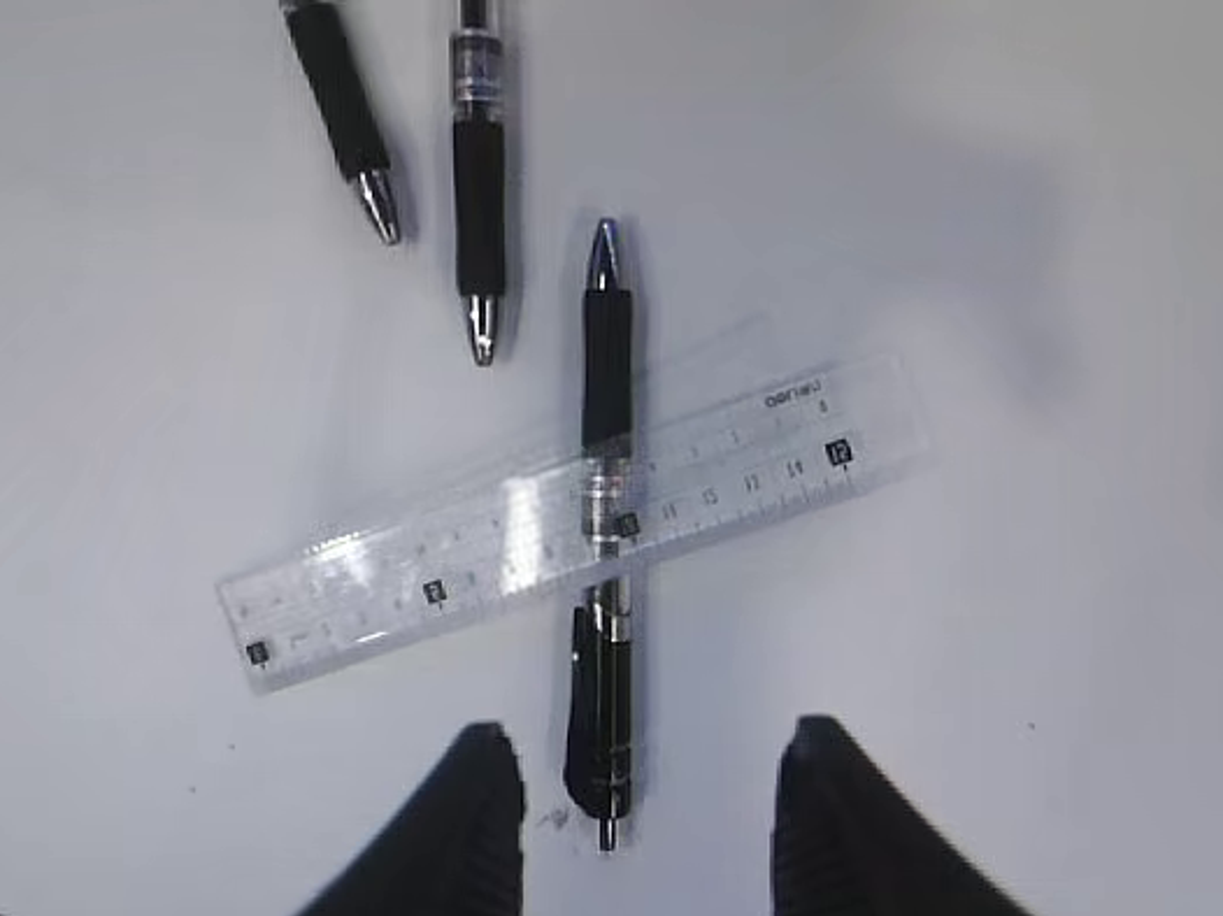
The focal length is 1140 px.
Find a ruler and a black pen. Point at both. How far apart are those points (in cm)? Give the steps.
Ruler: pixel (833, 431), depth ≈ 24.3 cm
Black pen: pixel (601, 733), depth ≈ 26.8 cm
Gap across the image ≈ 8.6 cm
Depth gap = 26.8 - 24.3 = 2.5 cm
Distance = sqrt(gap across the image^2 + depth gap^2) = sqrt(8.6^2 + 2.5^2) = 9.0 cm
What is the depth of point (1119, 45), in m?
0.245
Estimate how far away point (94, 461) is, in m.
0.286
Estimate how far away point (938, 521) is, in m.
0.261
